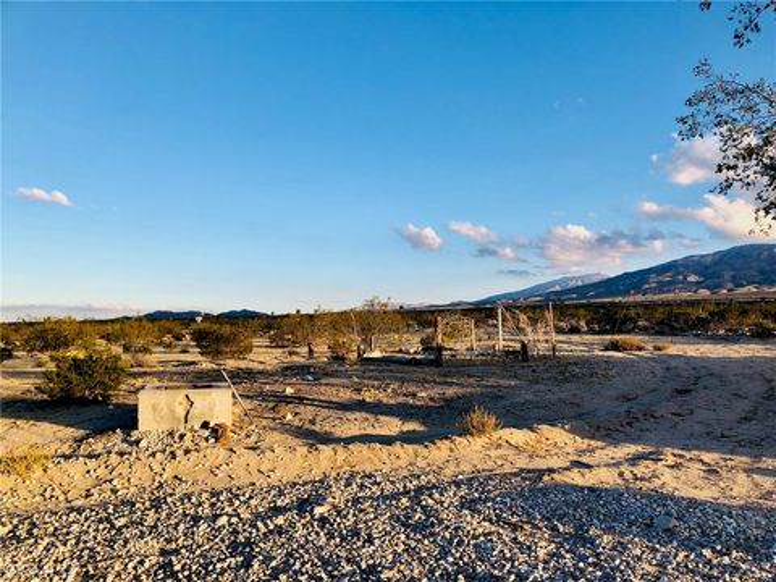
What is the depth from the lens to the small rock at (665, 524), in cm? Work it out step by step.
Opposite edges: (652, 523), (678, 523)
Actual size parallel to the image plane ≈ 32.5 cm
Size in the image = 678 − 652 = 26 px
Focal length ≈ 620 px
Distance = focal length × actual size / size in the image = 620 × 32.5 / 26 = 775.0 cm
